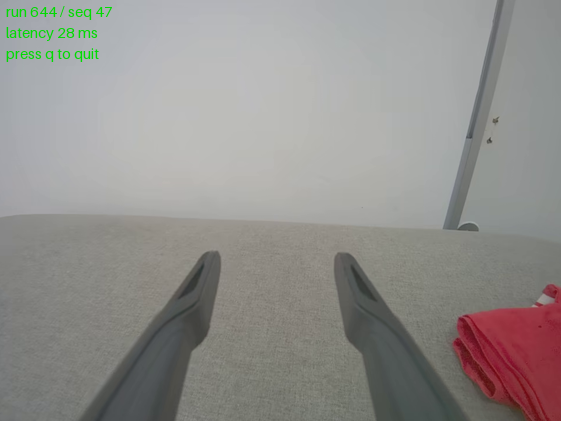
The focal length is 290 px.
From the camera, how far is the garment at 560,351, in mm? approximately 183 millimeters
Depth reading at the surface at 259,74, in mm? approximately 460 millimeters
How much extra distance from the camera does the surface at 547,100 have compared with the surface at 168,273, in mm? approximately 128 millimeters
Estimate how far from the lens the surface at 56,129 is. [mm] approximately 490 millimeters
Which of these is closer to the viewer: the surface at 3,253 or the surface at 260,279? the surface at 260,279
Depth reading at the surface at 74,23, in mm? approximately 418 millimeters
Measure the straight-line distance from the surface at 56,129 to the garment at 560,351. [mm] approximately 697 millimeters
